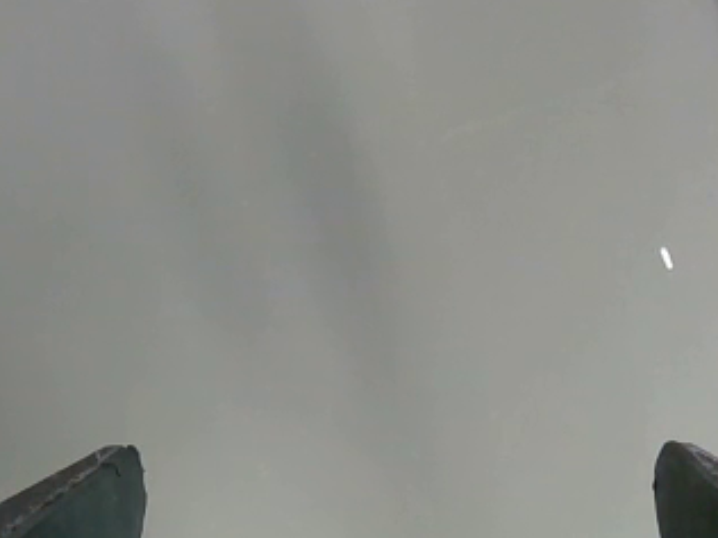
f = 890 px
Is the point at (x=305, y=14) less than 60 cm from the camera?
(A) Yes
(B) No
Answer:
(A)
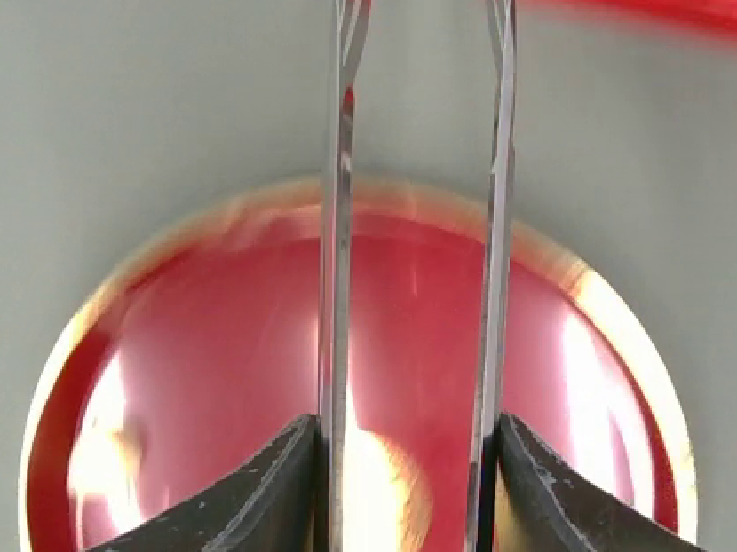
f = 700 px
Is the point at (x=416, y=435) less than 20 cm from the camera?
(A) Yes
(B) No
Answer:
(B)
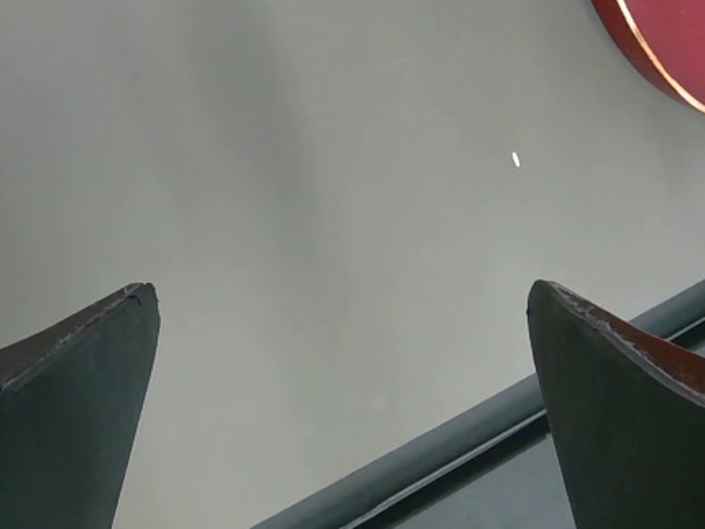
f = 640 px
Is the point at (x=682, y=220) less than 18 cm from the camera?
(A) Yes
(B) No
Answer:
(B)
